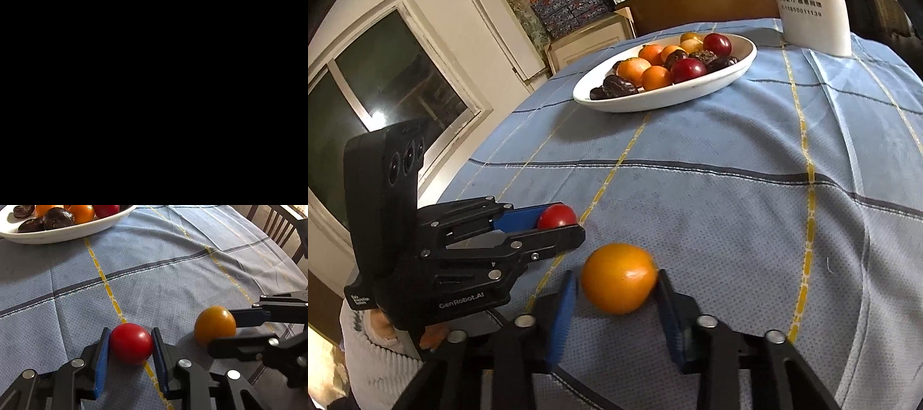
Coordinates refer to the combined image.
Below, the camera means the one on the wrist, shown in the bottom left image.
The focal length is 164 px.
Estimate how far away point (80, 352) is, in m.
0.117
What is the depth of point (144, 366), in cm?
11.4
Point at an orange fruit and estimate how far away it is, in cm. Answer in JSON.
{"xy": [214, 324], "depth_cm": 10.9}
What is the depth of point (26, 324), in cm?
12.5
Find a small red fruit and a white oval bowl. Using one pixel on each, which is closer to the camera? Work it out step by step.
Small red fruit: at (131, 343), depth ~ 10.0 cm
White oval bowl: at (64, 239), depth ~ 17.2 cm
Depths: 10.0 < 17.2
Closer to the camera: small red fruit
